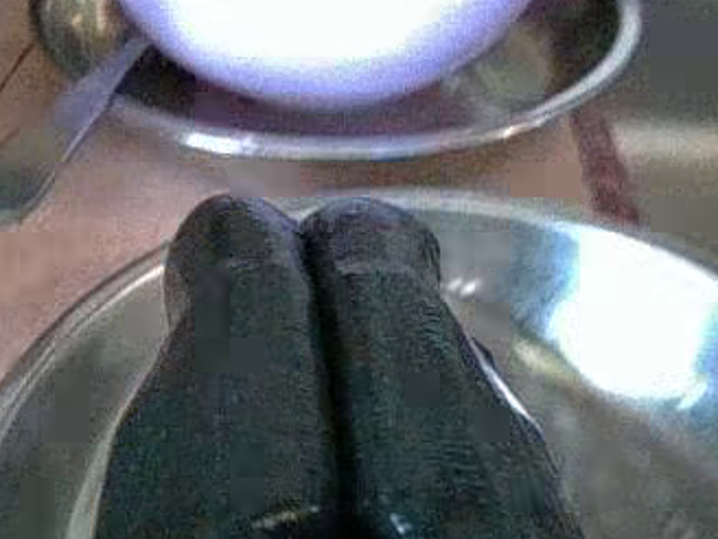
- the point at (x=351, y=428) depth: 6.4cm
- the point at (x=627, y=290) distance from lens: 19.3cm
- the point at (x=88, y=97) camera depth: 20.3cm
